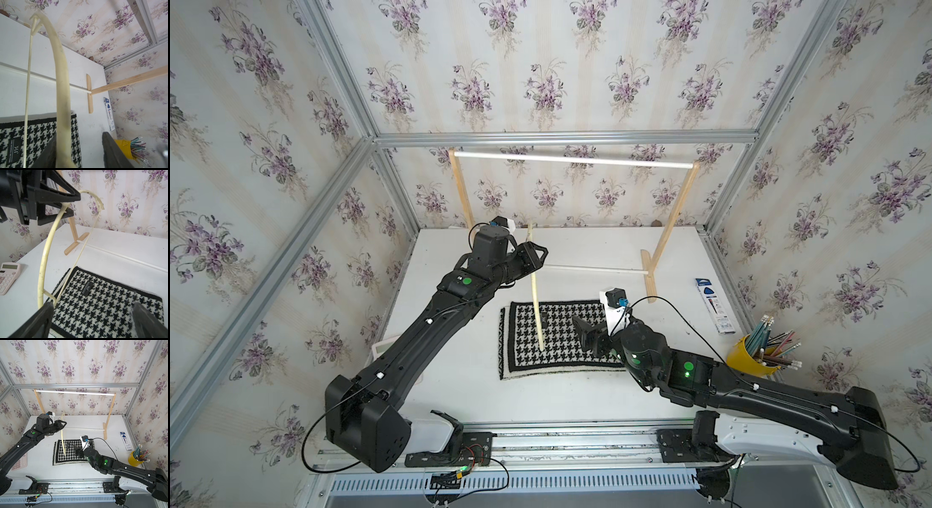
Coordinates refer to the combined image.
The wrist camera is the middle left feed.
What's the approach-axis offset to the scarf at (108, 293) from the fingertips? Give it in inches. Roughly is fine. 7 inches
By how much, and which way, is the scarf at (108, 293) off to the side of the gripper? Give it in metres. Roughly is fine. right 0.06 metres
